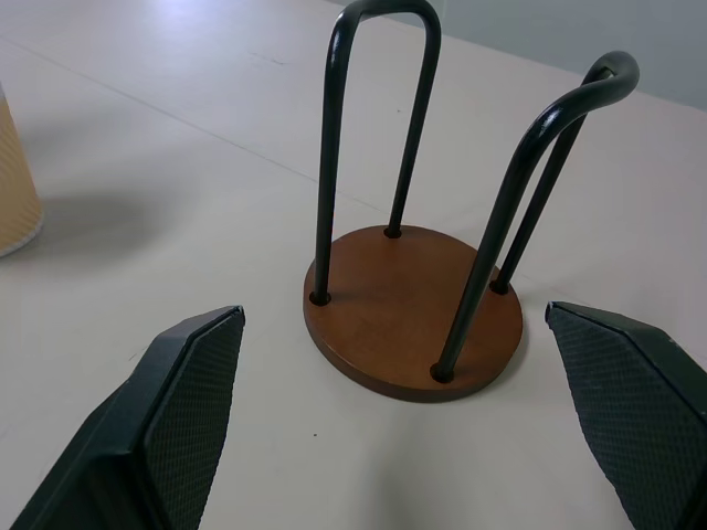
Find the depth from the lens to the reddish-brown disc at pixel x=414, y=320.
0.198 m.

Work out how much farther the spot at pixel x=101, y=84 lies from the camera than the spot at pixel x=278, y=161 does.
0.065 m.

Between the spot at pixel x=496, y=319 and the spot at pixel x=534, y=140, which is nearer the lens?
The spot at pixel x=534, y=140.

